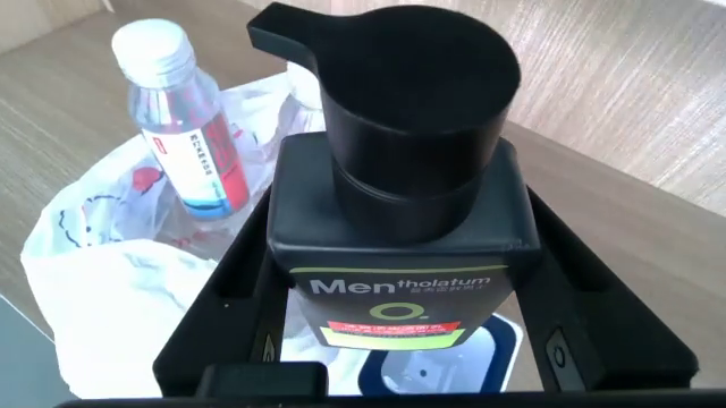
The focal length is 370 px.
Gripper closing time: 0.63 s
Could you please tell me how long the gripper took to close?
0.63 s
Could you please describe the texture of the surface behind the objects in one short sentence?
It has a fine, streaky pattern that looks like wood grain.
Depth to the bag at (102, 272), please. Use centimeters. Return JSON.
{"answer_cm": 22}
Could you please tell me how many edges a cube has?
12 edges
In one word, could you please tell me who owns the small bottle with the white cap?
Unknown
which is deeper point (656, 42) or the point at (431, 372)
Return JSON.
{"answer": "point (656, 42)"}
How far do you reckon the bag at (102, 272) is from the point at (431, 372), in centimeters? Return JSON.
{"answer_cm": 21}
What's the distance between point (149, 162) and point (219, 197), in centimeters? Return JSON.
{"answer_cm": 7}
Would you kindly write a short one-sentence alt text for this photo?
A gripper holds a black pump bottle above a white plastic bag, with a clear white-capped bottle nearby.
